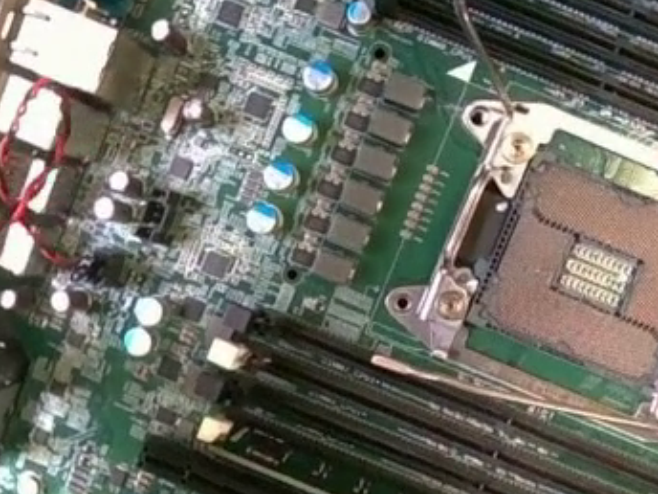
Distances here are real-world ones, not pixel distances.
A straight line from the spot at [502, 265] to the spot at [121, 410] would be 0.118 m long.
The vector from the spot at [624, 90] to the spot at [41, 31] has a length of 0.150 m.
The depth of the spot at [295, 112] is 0.217 m.
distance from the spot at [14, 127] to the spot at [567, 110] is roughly 0.144 m
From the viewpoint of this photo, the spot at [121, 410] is 0.222 m away.
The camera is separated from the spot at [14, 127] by 0.194 m.
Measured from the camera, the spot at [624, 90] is 0.203 m away.
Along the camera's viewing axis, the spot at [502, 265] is 0.207 m out.
